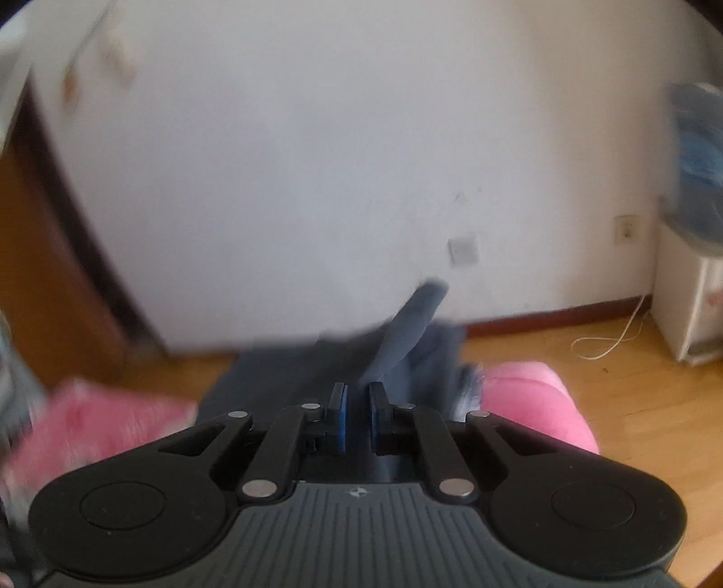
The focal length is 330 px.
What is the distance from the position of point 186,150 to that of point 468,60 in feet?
2.899

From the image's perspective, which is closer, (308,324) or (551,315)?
(551,315)

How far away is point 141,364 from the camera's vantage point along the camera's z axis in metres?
1.916

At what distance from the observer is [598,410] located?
25.95 inches

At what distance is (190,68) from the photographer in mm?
737

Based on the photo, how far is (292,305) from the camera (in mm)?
1215

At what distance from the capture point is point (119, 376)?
1963mm

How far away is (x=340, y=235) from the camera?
3.227ft

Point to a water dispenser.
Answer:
(686, 280)

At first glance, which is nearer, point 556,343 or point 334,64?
point 334,64

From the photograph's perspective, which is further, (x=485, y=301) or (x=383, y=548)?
(x=485, y=301)

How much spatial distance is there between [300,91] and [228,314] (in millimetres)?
942

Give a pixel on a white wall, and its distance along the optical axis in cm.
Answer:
[362,158], 81.8 cm

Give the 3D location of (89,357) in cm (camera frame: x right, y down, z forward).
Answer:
(-188.8, 32.3, 181.9)

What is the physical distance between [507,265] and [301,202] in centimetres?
61.6

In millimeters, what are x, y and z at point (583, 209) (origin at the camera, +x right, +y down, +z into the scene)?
(582, -263, 711)

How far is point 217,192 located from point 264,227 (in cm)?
20.7

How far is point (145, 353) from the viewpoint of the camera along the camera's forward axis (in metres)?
2.027

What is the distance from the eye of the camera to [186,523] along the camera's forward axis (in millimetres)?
43
